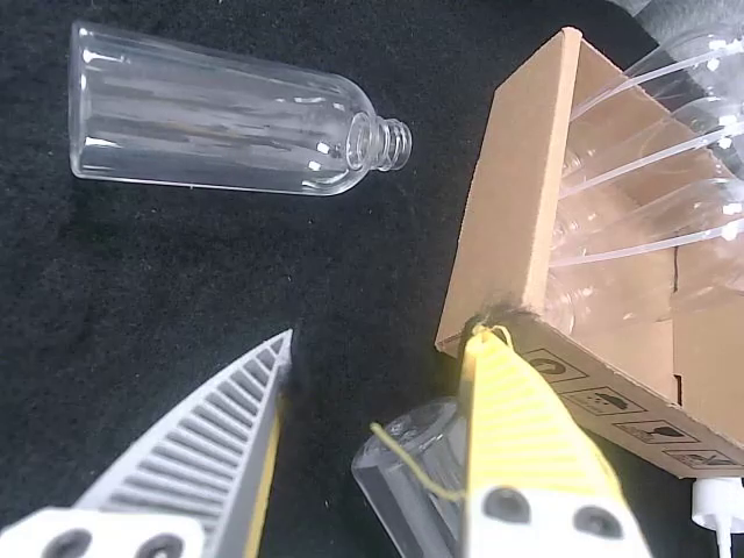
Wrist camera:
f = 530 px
Edge to edge, the bottle near (166, 113) spans 4 cm.
Taking its longest dimension, the bottle near (166, 113) measures about 11 cm.
Looking at the cardboard box near (691, 433) and the bottle near (166, 113), the one further back is the cardboard box.
